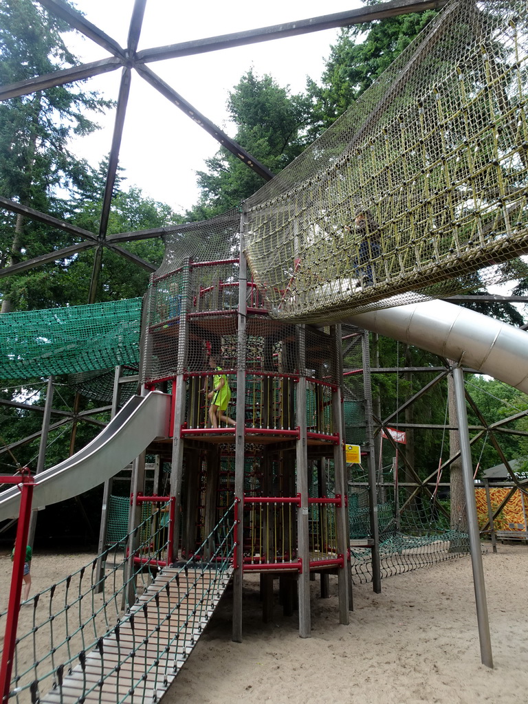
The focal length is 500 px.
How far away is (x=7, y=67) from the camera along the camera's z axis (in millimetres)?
17062

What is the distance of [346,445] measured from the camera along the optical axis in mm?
9008

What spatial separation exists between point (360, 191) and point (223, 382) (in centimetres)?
330

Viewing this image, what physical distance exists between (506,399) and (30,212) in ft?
126

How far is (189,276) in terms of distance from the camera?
24.1 feet

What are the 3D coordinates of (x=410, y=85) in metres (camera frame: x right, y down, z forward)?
(1.25, -2.27, 4.22)

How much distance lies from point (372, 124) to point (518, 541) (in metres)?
16.3

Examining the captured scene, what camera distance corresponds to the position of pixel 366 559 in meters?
11.8

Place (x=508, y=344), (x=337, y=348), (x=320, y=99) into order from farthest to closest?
(x=320, y=99)
(x=337, y=348)
(x=508, y=344)

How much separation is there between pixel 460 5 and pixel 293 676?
614 cm

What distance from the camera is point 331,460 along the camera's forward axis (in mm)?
13555

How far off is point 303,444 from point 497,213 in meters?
4.04

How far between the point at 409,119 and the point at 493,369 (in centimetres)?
311

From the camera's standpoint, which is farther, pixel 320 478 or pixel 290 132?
pixel 290 132

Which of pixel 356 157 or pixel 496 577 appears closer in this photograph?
pixel 356 157

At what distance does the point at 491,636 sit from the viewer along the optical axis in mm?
6262

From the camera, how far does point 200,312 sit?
7.14 meters

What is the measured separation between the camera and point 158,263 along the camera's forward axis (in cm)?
1962

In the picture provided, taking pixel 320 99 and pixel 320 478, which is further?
pixel 320 99

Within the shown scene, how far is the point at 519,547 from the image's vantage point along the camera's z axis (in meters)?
15.4

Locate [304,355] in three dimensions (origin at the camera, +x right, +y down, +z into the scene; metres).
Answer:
(0.60, 0.06, 7.21)

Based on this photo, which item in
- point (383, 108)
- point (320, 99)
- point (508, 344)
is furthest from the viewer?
point (320, 99)

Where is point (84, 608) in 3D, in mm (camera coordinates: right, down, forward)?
(-2806, 4012, 7758)
